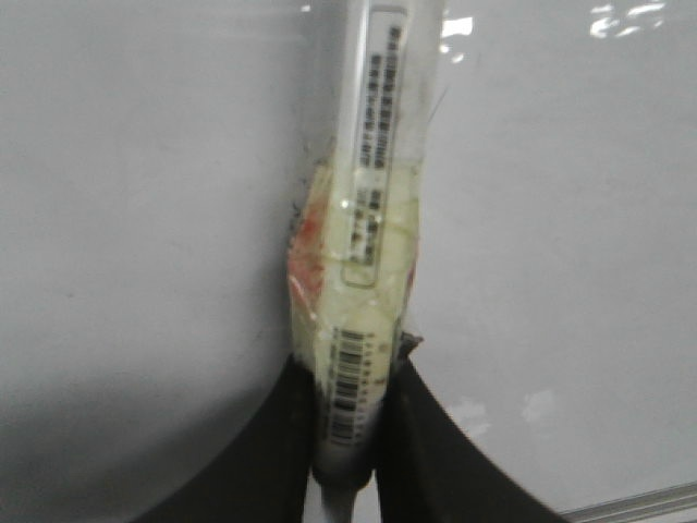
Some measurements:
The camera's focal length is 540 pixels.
From where this photo was taken, how far away is the point at x=293, y=296? (Unit: cm)
Answer:
about 10.0 cm
what depth is the point at x=432, y=37 at
(Unit: cm)
Answer:
about 8.2 cm
I'm wondering how far the point at x=432, y=37 is from the point at x=322, y=68. (Unit: cm)
Answer:
about 3.9 cm
How far is the point at x=399, y=209 from me, looking through this camera? (Unit: cm)
Answer:
about 8.4 cm
Tell me the distance from the viewpoint to the point at x=134, y=130. (Unit: cm)
Answer:
about 11.4 cm
